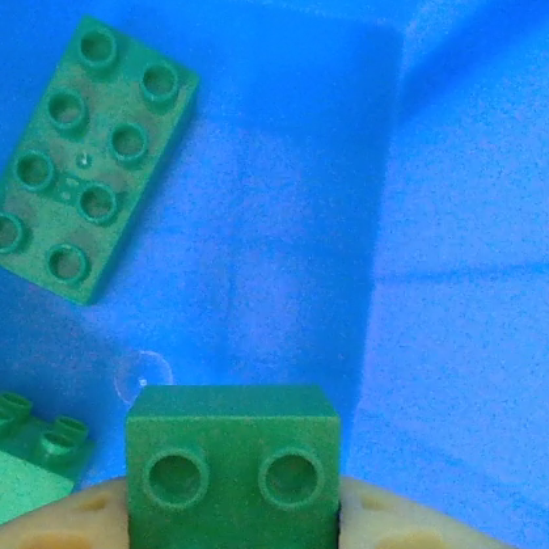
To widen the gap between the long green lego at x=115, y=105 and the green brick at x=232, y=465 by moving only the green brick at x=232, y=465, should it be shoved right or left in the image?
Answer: Right.
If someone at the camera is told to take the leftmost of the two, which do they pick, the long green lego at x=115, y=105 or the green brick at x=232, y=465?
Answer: The long green lego.
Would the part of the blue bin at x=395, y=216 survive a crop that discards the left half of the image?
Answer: Yes.
